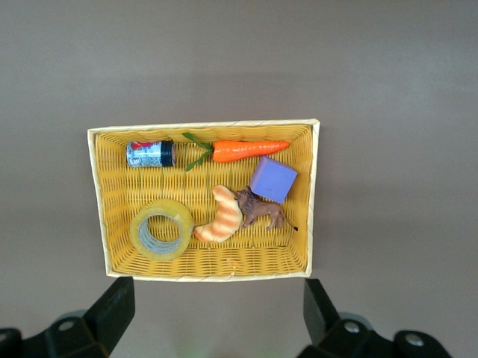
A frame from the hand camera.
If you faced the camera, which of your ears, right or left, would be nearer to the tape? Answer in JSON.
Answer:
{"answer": "right"}
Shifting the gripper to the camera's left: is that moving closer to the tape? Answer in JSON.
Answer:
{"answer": "yes"}
